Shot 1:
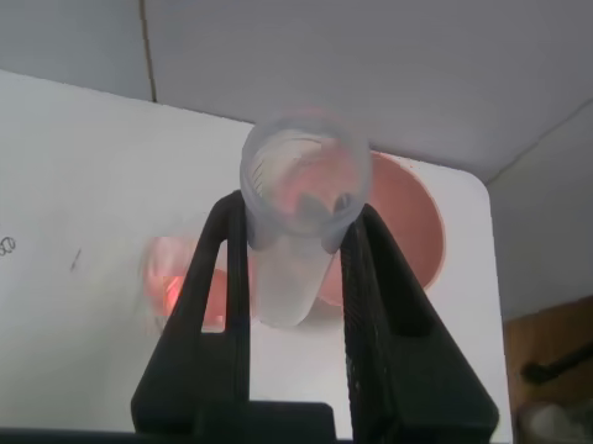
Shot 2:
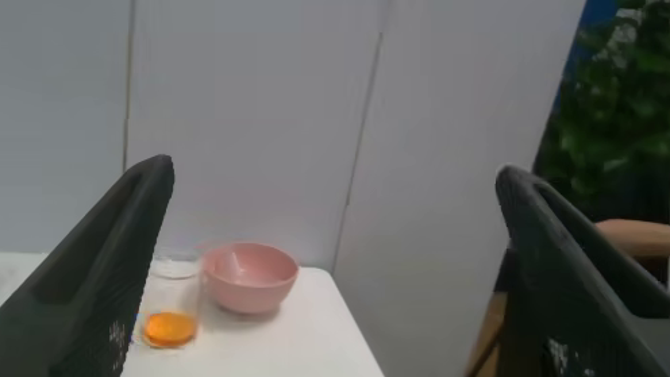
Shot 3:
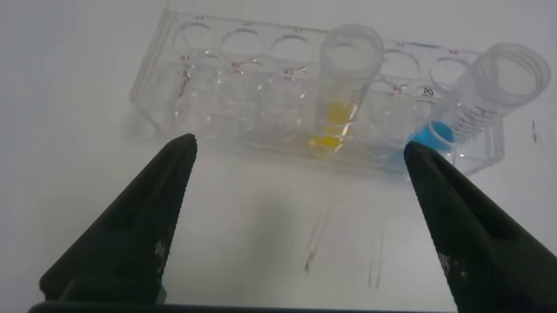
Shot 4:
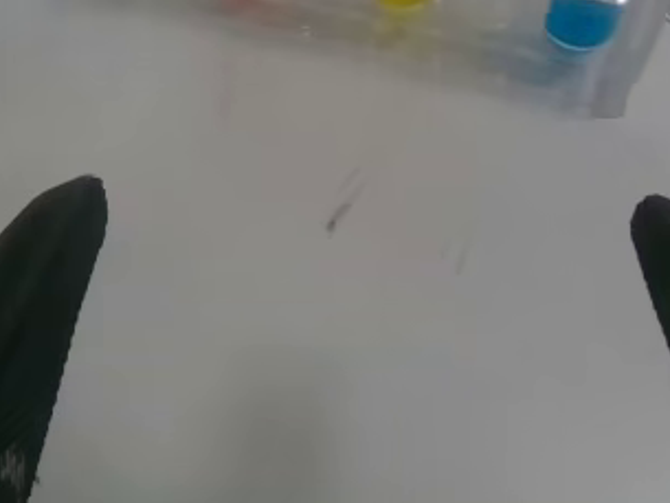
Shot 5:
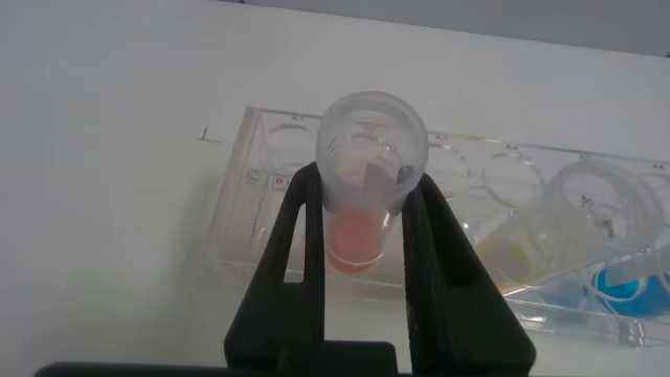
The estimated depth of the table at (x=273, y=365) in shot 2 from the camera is 567 millimeters.
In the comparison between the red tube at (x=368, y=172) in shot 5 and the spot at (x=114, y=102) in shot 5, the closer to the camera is the red tube at (x=368, y=172) in shot 5.
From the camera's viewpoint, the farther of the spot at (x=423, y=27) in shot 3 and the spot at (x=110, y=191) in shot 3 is the spot at (x=423, y=27) in shot 3.
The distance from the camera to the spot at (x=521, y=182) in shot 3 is 235 millimeters.
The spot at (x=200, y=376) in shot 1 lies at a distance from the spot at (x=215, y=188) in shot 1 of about 341 millimeters.
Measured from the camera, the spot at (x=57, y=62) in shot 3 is 290 millimeters away.
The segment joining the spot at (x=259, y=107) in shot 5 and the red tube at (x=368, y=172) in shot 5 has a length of 175 millimeters.
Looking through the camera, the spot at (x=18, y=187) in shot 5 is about 233 millimeters away.
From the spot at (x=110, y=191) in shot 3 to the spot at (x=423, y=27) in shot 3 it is 342 millimeters.
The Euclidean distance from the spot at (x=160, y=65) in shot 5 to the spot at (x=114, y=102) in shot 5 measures 50 millimeters.
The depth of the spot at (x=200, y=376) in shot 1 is 70 millimeters.
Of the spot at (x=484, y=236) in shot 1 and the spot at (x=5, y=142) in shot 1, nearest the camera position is the spot at (x=5, y=142) in shot 1.
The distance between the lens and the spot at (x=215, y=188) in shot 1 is 399 millimeters.
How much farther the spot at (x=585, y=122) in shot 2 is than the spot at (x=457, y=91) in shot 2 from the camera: 820 millimeters.
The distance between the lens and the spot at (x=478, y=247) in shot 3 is 73 millimeters.
